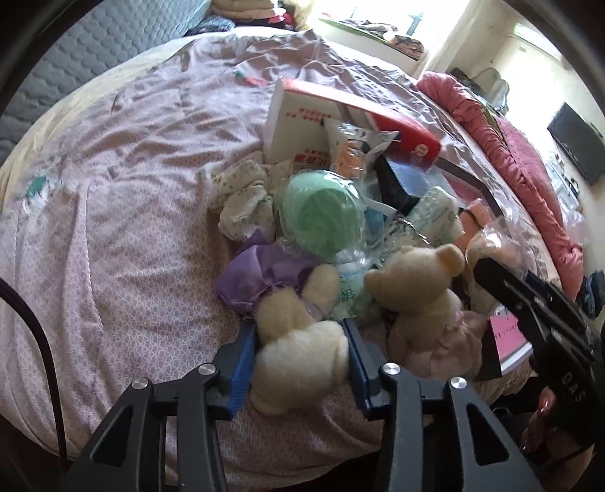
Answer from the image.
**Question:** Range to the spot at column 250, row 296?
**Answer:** 12.1 cm

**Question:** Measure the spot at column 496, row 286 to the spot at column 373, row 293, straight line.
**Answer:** 8.0 cm

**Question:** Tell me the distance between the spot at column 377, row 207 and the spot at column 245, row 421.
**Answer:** 16.1 cm

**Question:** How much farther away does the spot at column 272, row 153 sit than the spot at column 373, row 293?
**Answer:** 5.7 cm

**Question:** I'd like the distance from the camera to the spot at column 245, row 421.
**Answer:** 10.2 cm

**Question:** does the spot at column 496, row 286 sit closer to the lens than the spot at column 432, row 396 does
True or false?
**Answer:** false

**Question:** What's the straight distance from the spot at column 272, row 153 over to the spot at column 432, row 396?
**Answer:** 21.1 cm

